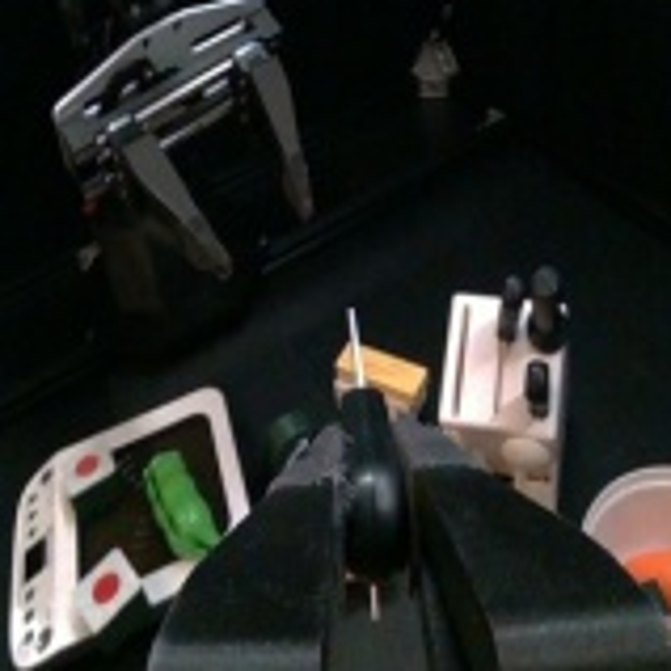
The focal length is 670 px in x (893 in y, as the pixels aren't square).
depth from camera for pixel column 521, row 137 80.3 cm, roughly.
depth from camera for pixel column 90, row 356 66.3 cm, roughly.
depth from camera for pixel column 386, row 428 13.7 cm, roughly.
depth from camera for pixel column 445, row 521 9.8 cm, roughly.
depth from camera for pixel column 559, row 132 76.5 cm, roughly.
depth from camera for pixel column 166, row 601 45.9 cm, roughly.
